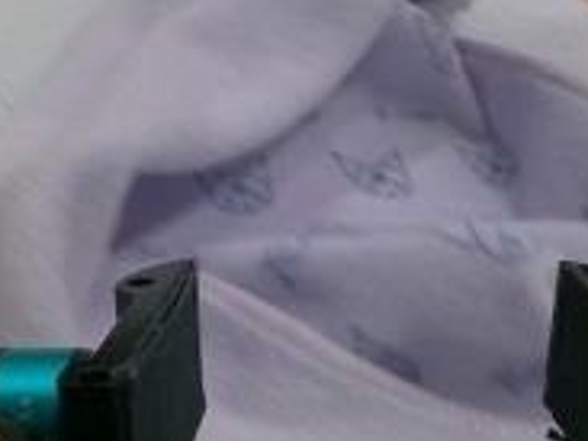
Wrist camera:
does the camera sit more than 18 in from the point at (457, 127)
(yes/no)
No
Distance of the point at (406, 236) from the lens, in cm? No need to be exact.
Estimated at 20 cm.
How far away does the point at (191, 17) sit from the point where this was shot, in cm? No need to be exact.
22 cm.
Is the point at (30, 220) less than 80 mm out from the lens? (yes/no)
No
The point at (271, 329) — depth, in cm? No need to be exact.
The point at (271, 329) sits about 17 cm away.
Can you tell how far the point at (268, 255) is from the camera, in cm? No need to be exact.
Depth: 19 cm.
